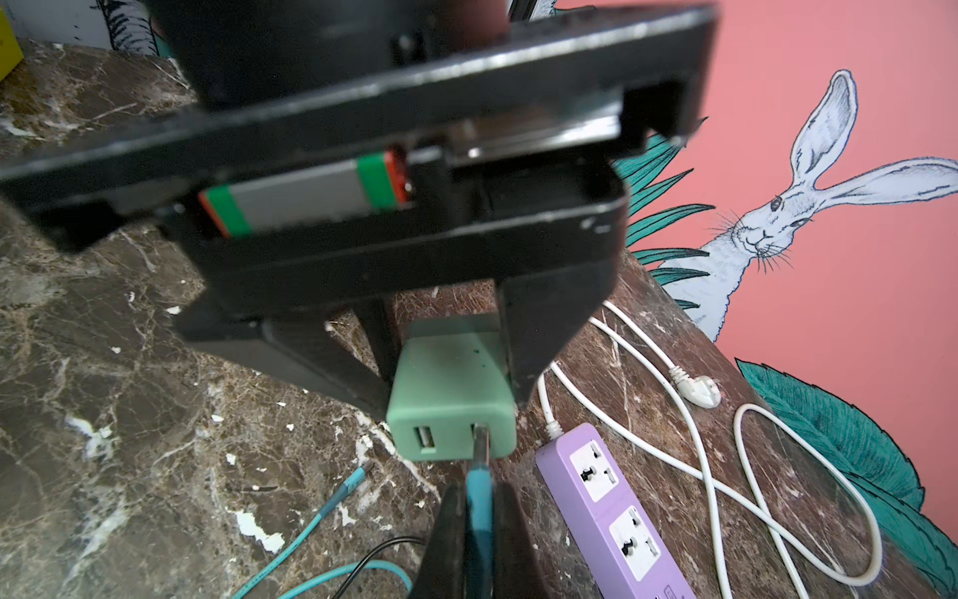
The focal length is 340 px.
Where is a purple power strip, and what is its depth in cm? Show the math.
Pixel: (594, 518)
Edges: (577, 546), (642, 509)
Span in pixels = sqrt((642 - 577)^2 + (546 - 509)^2) = 75 px
Real span: about 5.6 cm
Depth = focal length * real span / span in pixels = 340 * 5.6 / 75 = 25.4 cm
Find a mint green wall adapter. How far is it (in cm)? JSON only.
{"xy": [450, 383], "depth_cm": 10.7}
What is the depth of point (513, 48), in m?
0.037
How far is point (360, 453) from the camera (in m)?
0.229
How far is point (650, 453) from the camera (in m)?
0.333
